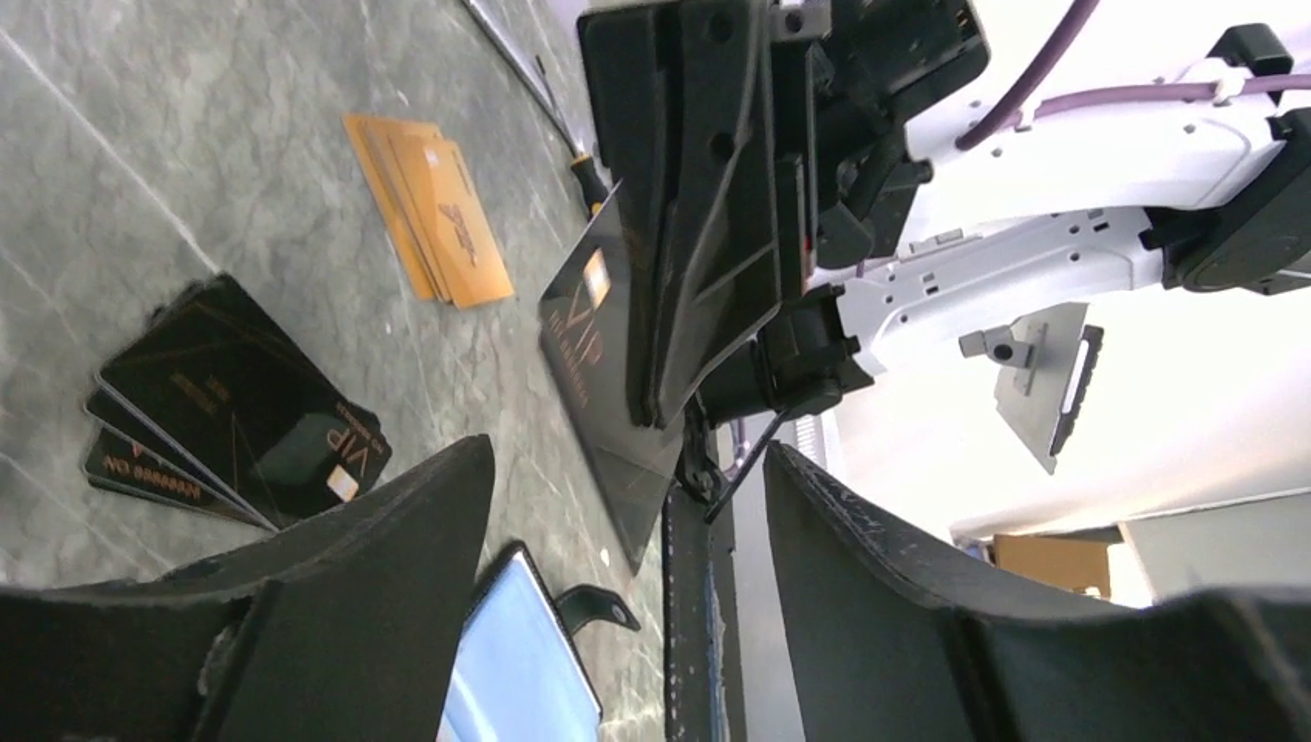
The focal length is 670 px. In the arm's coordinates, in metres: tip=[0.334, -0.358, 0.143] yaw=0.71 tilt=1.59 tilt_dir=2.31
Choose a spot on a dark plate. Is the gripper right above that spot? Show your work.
Dark plate: pixel (603, 371)
Where the gripper would land: (596, 463)
Offset right in the picture: about -0.006 m
Offset up in the picture: about 0.020 m
Picture right, in the arm's axes = (cos(yaw), sin(yaw)) = (cos(0.71), sin(0.71)) = (0.758, 0.652)
Picture up, in the arm's axes = (-sin(yaw), cos(yaw)) = (-0.652, 0.758)
Move = offset right * picture right + offset up * picture up = -0.006 * (0.758, 0.652) + 0.020 * (-0.652, 0.758) = (-0.018, 0.011) m
New position = tip + move = (0.334, -0.358) + (-0.018, 0.011) = (0.316, -0.347) m
Length of the move = sqrt((-0.018)^2 + 0.011^2) = 0.021 m
Lined up (within 0.02 m)? 0.021 >= 0.02, so no
